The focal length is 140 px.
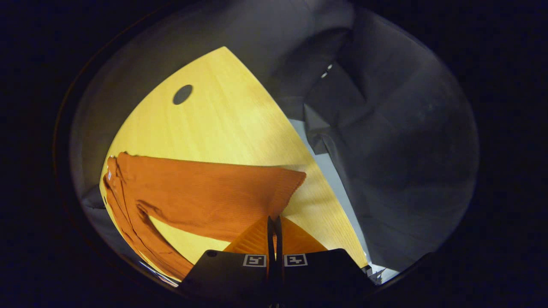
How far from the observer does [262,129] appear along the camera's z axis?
0.538 ft

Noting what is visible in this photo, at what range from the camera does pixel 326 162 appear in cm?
63.8

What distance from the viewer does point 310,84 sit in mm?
476

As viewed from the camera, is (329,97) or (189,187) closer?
(189,187)

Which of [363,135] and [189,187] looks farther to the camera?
[363,135]

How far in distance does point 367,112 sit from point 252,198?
0.419 meters

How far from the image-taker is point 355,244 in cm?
12.8

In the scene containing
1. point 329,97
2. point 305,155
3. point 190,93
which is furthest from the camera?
point 329,97

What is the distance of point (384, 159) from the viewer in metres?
0.339

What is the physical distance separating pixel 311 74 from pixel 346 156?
393 millimetres

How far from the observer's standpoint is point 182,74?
7.83 inches

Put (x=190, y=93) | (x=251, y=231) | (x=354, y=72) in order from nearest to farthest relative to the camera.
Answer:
1. (x=251, y=231)
2. (x=190, y=93)
3. (x=354, y=72)

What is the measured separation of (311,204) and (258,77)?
0.473 m

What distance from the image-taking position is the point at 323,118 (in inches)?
20.94

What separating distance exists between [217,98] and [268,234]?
0.209 metres

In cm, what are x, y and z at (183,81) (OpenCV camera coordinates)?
(-18.9, -17.7, 19.4)

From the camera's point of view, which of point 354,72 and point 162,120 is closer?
point 162,120

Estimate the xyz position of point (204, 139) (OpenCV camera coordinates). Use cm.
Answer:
(-9.8, -2.8, 17.1)

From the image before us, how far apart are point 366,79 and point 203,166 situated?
1.472 ft

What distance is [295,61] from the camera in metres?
0.341

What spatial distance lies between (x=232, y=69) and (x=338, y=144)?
489 millimetres

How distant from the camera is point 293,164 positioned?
0.506 ft

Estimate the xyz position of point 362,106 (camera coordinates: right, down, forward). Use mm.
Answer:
(275, -180, 339)
